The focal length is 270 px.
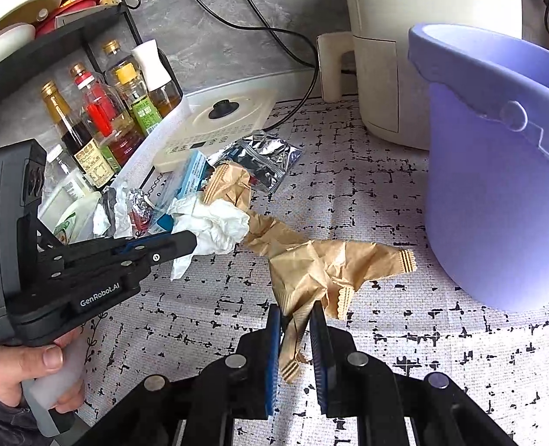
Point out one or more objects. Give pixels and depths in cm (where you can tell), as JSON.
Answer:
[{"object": "purple bucket", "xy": [523, 187]}, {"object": "patterned desk", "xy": [445, 360], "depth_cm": 13.6}, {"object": "brown paper wrapper", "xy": [327, 267], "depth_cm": 13.4}]

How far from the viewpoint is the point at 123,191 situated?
0.293m

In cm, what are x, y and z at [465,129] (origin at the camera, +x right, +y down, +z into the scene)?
(8.1, -4.3, 8.9)

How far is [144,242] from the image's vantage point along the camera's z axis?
0.583 ft

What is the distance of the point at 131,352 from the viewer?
0.668ft

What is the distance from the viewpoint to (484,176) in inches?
3.63

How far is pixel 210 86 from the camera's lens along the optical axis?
50.3cm

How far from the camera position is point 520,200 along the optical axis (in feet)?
0.251

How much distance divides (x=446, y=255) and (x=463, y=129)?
10.4 cm

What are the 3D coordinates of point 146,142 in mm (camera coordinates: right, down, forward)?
(-232, -147, 430)

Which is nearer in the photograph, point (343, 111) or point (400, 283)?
point (400, 283)

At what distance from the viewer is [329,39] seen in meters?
0.294

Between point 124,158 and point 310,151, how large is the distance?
33.0cm

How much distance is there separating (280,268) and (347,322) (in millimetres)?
91

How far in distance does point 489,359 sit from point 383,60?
28.3 centimetres

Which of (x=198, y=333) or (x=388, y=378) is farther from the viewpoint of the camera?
(x=198, y=333)

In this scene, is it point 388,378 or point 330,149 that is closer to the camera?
point 388,378

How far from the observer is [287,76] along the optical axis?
443 mm
